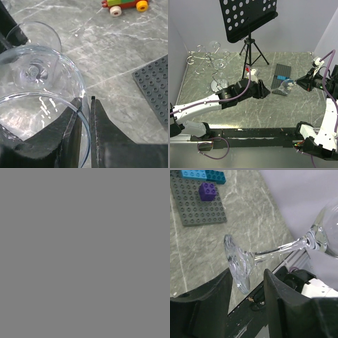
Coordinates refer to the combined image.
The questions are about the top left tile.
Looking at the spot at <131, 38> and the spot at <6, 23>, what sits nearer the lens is the spot at <6, 23>.
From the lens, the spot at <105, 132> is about 9.1 centimeters away.
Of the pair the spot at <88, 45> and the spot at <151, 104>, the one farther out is the spot at <88, 45>.
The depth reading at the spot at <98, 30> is 56.4 centimeters.
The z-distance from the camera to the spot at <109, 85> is 51.3 centimeters.
